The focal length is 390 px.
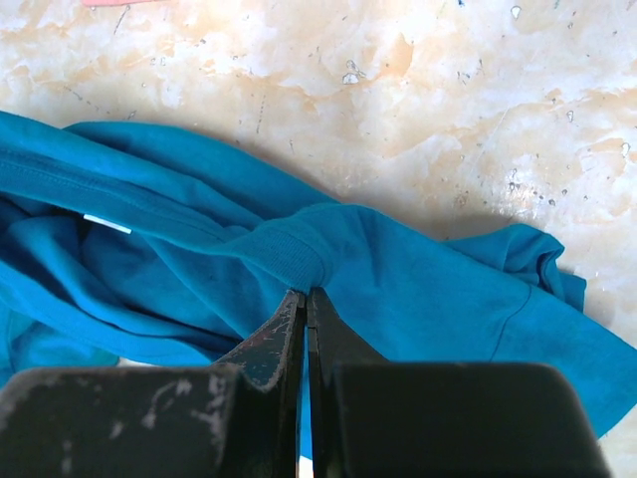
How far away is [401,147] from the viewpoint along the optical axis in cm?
21.0

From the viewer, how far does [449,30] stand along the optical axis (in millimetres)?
195

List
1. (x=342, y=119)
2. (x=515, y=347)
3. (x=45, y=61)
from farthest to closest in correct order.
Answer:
1. (x=45, y=61)
2. (x=342, y=119)
3. (x=515, y=347)

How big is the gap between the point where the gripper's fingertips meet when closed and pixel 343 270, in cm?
4.9

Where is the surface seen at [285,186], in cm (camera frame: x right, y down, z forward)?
(-1.8, -3.0, 20.9)

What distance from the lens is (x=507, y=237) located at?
17.8 cm

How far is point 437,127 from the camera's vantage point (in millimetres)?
204

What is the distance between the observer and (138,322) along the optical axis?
0.636 feet

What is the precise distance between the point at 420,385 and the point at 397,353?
0.179 metres

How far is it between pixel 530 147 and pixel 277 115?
0.444ft

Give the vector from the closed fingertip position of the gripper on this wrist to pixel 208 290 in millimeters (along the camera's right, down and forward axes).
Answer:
(-51, 4, 44)

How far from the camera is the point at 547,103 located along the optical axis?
19.0cm

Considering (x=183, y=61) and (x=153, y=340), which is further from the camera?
(x=183, y=61)

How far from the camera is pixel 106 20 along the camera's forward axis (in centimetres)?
23.6

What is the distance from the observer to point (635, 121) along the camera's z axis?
183mm

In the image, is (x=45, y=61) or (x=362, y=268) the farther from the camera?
(x=45, y=61)

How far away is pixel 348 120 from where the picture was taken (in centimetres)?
21.4

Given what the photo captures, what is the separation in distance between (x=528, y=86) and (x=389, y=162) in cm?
7.6

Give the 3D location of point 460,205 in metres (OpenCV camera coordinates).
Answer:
(0.076, -0.020, 0.208)

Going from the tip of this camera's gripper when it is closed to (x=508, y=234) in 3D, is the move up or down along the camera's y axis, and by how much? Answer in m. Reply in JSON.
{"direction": "up", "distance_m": 0.024}

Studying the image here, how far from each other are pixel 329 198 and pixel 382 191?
3.0 cm

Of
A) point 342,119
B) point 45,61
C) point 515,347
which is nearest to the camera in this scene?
point 515,347

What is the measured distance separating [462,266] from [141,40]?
0.225m

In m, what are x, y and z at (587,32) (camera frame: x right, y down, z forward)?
(0.127, -0.099, 0.182)

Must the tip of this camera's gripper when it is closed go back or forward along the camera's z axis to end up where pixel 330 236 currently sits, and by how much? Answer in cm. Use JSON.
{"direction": "forward", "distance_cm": 3.0}

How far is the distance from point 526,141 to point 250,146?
14.9cm
